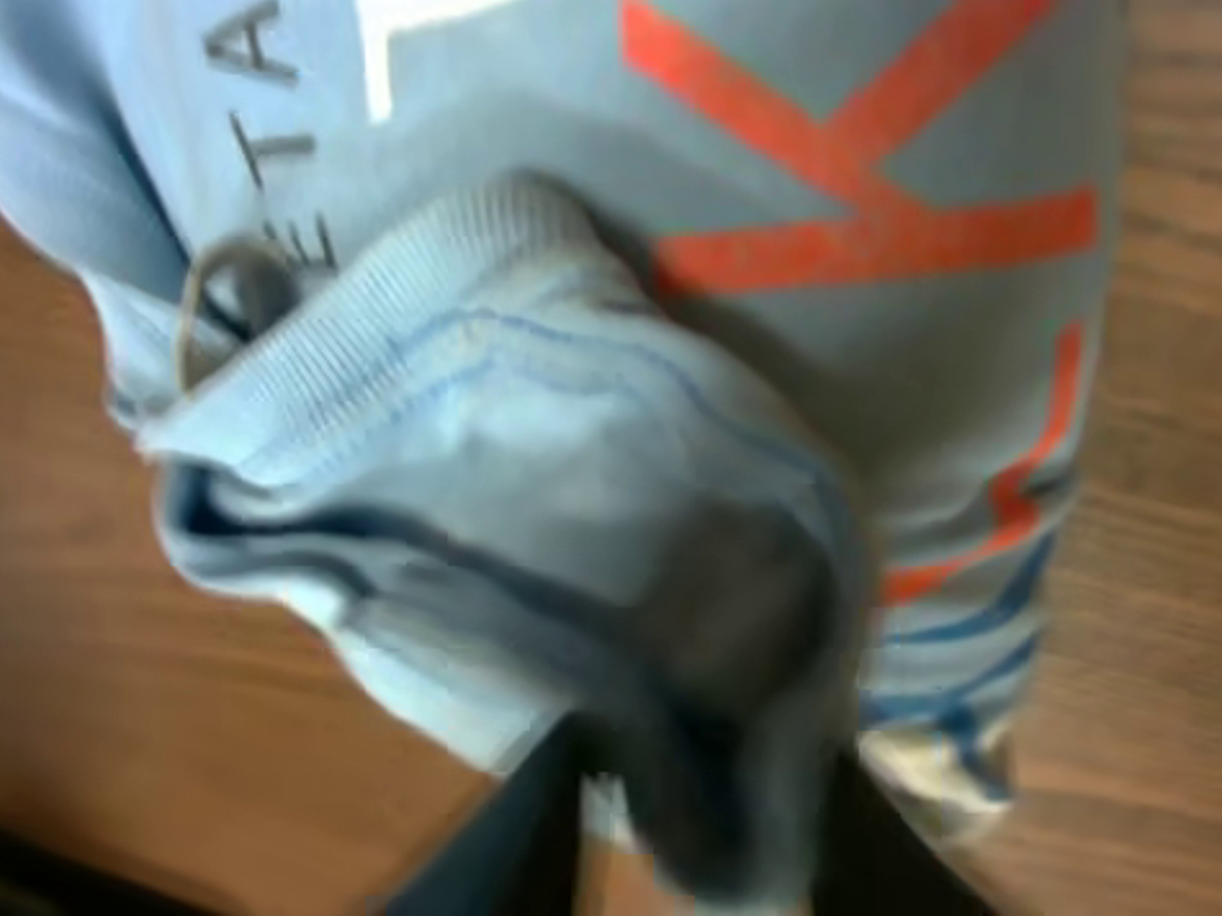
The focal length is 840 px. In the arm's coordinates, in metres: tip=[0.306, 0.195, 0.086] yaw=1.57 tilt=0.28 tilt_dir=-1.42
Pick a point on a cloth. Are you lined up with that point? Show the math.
Cloth: pixel (474, 428)
Spot straight below the gripper: (811, 422)
Gap right in the picture: about -0.040 m
Gap up in the picture: about 0.023 m
Picture right, in the arm's axes = (cos(yaw), sin(yaw)) = (cos(1.57), sin(1.57)) = (0.001, 1.000)
Picture up, in the arm's axes = (-sin(yaw), cos(yaw)) = (-1.000, 0.001)
Move = gap right * picture right + gap up * picture up = -0.040 * (0.001, 1.000) + 0.023 * (-1.000, 0.001) = (-0.023, -0.040) m
New position = tip + move = (0.306, 0.195) + (-0.023, -0.040) = (0.283, 0.155) m
Distance to move = sqrt((-0.023)^2 + (-0.040)^2) = 0.046 m
Lined up (within 0.02 m)? 0.046 >= 0.02, so no
